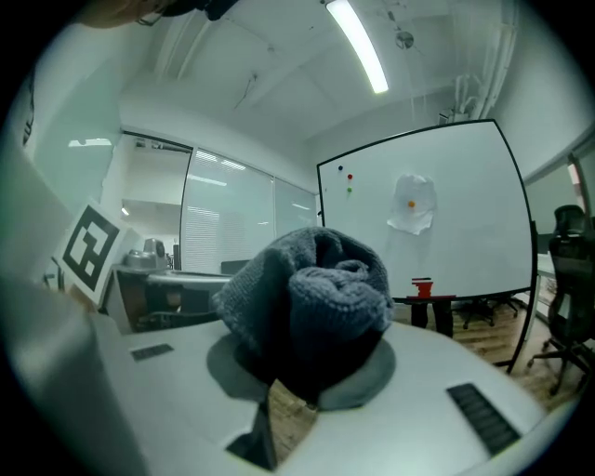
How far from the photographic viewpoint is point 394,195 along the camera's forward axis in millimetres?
639

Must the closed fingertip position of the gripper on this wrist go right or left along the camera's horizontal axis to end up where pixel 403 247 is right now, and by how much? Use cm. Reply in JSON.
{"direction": "right", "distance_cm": 51.6}

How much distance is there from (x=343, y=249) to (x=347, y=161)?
35.72 inches

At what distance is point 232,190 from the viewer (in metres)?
1.714

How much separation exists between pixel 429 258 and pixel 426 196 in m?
0.301

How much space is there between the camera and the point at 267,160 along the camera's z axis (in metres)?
2.205

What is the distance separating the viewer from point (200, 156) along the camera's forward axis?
1363 millimetres

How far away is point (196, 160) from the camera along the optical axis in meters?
1.332

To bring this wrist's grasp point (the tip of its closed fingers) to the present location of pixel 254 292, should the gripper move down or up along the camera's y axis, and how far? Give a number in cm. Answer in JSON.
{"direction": "up", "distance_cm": 2.6}

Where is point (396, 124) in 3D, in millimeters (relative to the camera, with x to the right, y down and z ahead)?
(1794, -2136, 1911)

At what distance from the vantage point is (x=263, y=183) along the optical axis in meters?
2.134

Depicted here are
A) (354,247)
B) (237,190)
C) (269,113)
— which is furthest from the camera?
(269,113)

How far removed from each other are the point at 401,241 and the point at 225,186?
1.922 meters

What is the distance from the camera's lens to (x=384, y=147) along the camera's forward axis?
0.661 meters

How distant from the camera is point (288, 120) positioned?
2.402m

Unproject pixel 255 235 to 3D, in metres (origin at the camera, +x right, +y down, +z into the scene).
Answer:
(-0.653, -0.023, 1.933)

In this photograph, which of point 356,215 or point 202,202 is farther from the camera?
point 202,202

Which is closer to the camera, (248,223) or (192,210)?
(192,210)

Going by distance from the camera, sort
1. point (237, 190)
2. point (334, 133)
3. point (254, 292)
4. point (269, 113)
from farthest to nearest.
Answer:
1. point (334, 133)
2. point (269, 113)
3. point (237, 190)
4. point (254, 292)

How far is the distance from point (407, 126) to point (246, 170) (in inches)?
115.98

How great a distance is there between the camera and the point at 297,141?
2.874 metres

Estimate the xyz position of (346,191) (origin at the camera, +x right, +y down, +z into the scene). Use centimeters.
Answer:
(27.6, -27.8, 81.6)

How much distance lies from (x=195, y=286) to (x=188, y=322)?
32 millimetres

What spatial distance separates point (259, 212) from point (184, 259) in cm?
118.8

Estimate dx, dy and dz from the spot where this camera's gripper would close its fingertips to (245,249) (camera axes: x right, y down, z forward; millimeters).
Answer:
(-733, 112, 1693)

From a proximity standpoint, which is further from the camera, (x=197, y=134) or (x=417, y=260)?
(x=197, y=134)

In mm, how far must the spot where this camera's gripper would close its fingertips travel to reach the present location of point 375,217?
743
